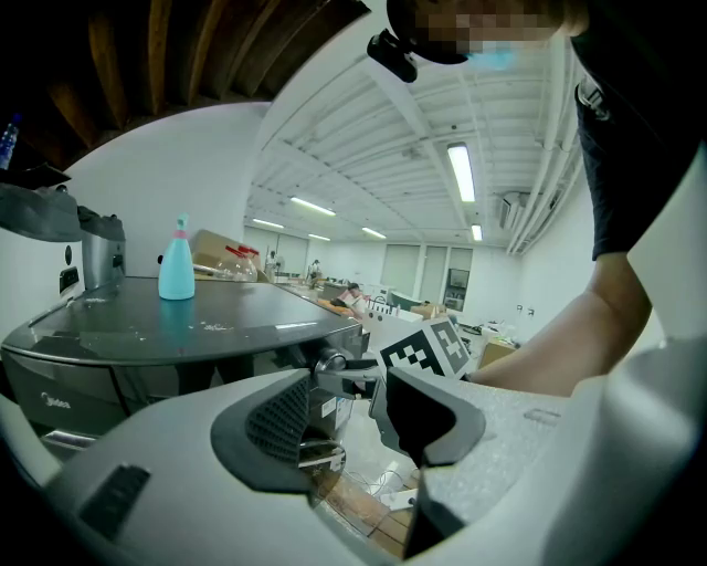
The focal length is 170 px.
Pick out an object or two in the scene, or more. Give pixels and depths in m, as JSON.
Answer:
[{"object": "dial", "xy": [331, 364], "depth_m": 0.258}]

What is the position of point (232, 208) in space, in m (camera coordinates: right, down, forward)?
(-1.163, -0.742, 1.345)

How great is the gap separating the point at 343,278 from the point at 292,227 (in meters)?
2.499

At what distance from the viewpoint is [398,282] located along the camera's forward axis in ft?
17.198

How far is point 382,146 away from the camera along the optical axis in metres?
1.851

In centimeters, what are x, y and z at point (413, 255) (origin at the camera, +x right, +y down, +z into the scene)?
(198.5, -88.6, 503.5)

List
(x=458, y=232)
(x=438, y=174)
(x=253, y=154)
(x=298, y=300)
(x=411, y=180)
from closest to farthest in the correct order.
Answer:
(x=298, y=300)
(x=253, y=154)
(x=438, y=174)
(x=411, y=180)
(x=458, y=232)

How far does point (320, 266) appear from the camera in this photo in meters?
6.105

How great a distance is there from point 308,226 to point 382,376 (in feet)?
19.453

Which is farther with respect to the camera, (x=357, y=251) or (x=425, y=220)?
(x=357, y=251)

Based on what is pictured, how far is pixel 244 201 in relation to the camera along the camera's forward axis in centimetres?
185.3

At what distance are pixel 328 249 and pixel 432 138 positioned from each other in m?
5.006

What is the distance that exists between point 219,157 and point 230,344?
71.29 inches

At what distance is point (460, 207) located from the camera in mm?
2637

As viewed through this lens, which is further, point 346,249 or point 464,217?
point 346,249

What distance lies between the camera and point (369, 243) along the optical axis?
5.449 meters

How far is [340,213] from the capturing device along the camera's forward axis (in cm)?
475.6

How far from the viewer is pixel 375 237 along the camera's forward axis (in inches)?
207.24
